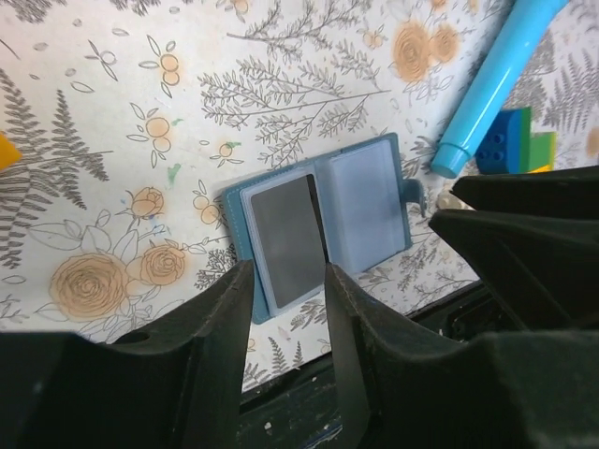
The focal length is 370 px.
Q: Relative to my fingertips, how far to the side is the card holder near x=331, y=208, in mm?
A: Right by 30 millimetres
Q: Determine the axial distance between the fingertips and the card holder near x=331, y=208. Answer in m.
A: 0.103 metres
